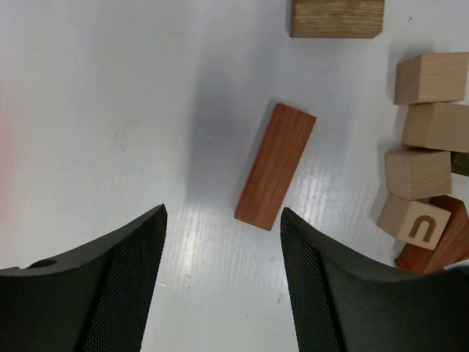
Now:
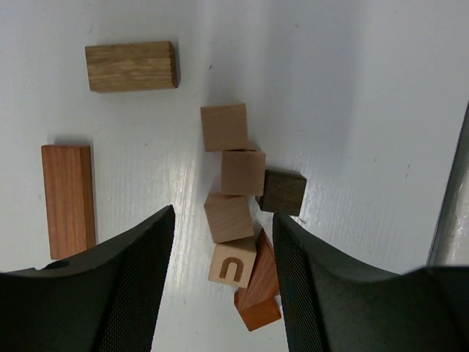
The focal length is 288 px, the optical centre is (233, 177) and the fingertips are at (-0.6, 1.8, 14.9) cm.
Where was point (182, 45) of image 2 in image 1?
out of view
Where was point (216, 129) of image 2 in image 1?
[435, 77]
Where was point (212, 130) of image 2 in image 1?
[430, 79]
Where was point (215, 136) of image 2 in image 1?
[432, 85]
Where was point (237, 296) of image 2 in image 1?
[410, 255]
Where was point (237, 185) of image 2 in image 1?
[445, 139]
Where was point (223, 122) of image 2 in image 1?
[445, 71]
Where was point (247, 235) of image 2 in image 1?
[444, 193]
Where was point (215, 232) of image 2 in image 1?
[412, 187]
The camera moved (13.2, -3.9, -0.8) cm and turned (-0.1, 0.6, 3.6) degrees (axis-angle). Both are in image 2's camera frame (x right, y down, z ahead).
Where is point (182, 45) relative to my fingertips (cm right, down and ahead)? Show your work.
In image 1: out of view, so can't triangulate
Depth ~ 20.5 cm
Right of the camera = (x - centre x) * depth / focal length = (182 - 233) * 20.5 / 288 = -3.6 cm
Down from the camera = (y - centre y) * depth / focal length = (45 - 177) * 20.5 / 288 = -9.4 cm
Offset = (right, down, depth) - fingertips = (-3.6, -9.4, 20.5) - (-0.6, 1.8, 14.9) = (-3.0, -11.2, 5.6) cm
Between the fingers? no
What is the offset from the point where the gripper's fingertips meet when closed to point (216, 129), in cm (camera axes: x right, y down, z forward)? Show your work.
In image 1: (435, 77)
Lens distortion: small
With the camera's turn undone = (435, 77) rotated by (0.1, -0.6, -3.6) degrees = (424, 65)
Shift in x = 424 - 216 = 208 px
Pixels from centre = 424 - 233 = 191 px
Depth = (focal length * move right - pixels from centre * move ahead) / shift = (288 * 13.2 - 191 * (-0.8)) / 208 = (3801.6 - (-152.8)) / 208 = 3954.4 / 208 = 19.0 cm
Right of the camera = (x - centre x) * depth / focal length = (216 - 233) * 19.0 / 288 = -1.1 cm
Down from the camera = (y - centre y) * depth / focal length = (129 - 177) * 19.0 / 288 = -3.2 cm
Offset = (right, down, depth) - fingertips = (-1.1, -3.2, 19.0) - (-0.6, 1.8, 14.9) = (-0.5, -5.0, 4.1) cm
Between the fingers? no
